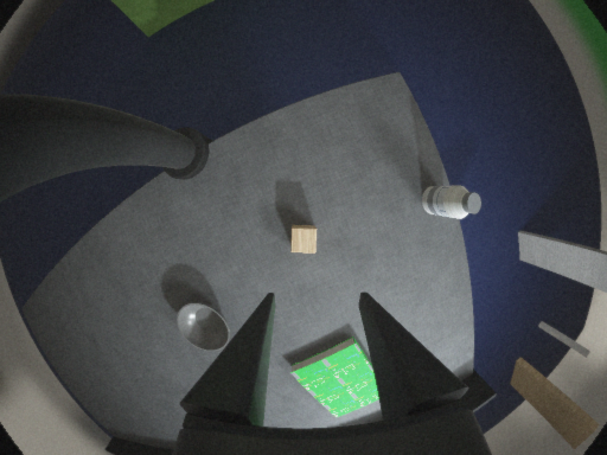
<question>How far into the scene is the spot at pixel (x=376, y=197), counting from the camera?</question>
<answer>36.0 centimetres</answer>
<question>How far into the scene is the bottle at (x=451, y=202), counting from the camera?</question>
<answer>28.0 centimetres</answer>
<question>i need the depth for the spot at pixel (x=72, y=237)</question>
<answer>104.4 centimetres</answer>
